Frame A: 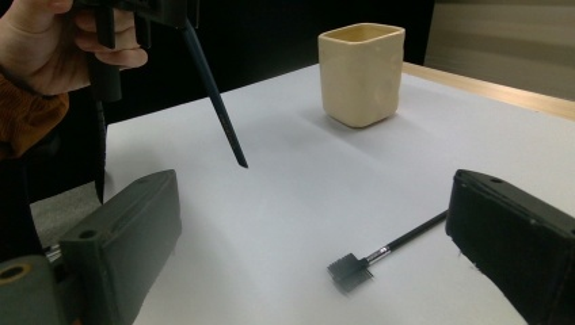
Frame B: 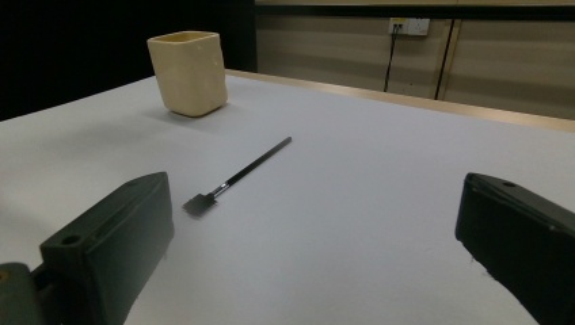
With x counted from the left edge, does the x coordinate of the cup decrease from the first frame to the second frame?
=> Yes.
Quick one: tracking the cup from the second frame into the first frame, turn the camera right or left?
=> Right.
